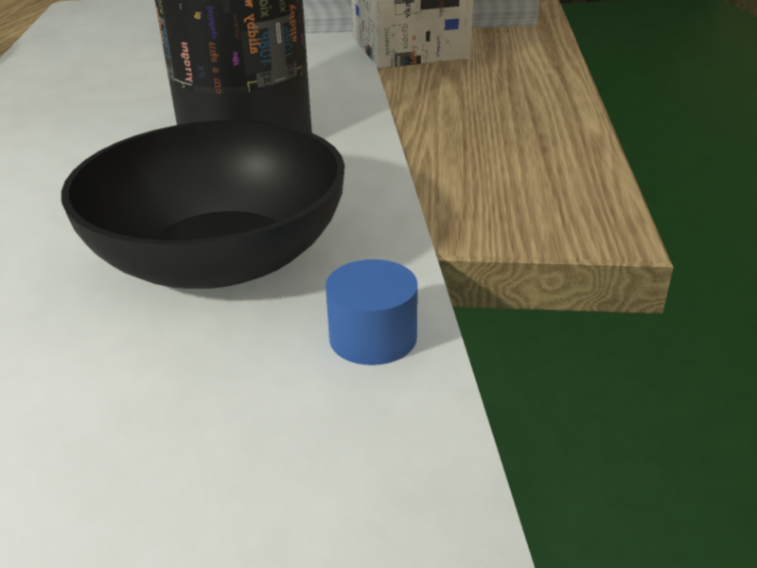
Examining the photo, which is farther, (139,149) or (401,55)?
(401,55)

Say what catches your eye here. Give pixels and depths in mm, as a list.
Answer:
- bowl (205,201): 366 mm

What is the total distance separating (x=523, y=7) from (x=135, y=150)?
1.254 feet

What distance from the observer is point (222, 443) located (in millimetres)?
246

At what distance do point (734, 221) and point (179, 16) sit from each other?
6.315 feet

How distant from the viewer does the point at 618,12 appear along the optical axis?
12.029 ft

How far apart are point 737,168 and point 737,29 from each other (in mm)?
1477

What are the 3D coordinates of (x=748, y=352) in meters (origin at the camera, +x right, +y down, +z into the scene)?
(0.750, 0.139, 1.565)

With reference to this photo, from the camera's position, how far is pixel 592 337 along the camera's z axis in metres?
1.616

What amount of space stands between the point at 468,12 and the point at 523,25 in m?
0.103

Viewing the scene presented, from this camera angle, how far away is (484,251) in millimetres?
342

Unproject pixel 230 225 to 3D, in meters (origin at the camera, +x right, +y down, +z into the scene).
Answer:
(-0.068, -0.027, 0.354)

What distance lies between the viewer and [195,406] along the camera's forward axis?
260mm

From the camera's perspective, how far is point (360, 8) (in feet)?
1.848

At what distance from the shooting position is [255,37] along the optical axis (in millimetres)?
383

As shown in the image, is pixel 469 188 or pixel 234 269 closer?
pixel 234 269

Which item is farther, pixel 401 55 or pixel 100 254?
pixel 401 55

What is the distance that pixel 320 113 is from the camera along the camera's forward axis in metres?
0.477
